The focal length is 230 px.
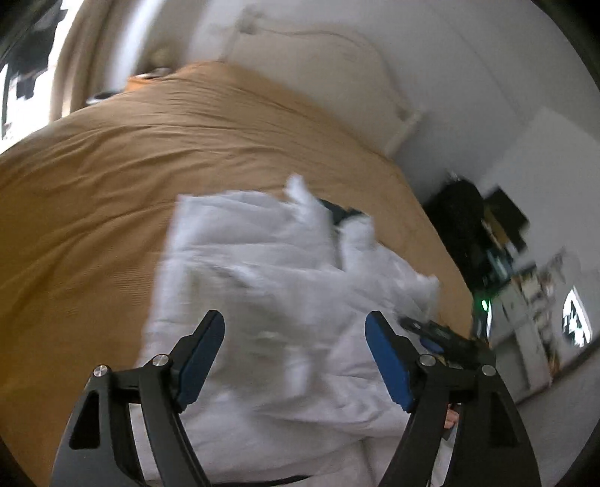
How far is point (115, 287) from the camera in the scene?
21.8cm

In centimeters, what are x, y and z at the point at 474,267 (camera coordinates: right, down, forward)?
(164.9, 12.8, 167.0)

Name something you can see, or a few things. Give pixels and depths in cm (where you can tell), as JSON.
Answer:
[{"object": "tan bedspread", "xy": [112, 168], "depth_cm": 30.7}, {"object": "white puffer jacket", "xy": [277, 284]}, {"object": "white headboard", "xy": [319, 63], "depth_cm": 122.0}]

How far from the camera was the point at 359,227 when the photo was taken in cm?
46.8

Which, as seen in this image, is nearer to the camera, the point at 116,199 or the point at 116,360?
the point at 116,360

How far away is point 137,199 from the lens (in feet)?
1.02

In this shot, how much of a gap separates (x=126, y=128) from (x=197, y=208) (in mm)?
358

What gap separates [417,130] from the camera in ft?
5.48

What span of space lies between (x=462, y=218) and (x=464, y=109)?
1.11 metres

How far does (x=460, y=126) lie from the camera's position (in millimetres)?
1593

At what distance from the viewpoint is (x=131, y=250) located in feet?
0.85

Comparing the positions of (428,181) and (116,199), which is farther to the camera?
(428,181)

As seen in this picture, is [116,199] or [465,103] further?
[465,103]

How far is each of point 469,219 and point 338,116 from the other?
1.40 m

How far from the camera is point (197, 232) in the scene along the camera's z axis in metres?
0.31

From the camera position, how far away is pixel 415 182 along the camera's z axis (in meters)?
2.04

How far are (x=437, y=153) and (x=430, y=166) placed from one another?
0.546 ft

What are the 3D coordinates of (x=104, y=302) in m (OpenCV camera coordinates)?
(-0.220, 0.056, 0.199)
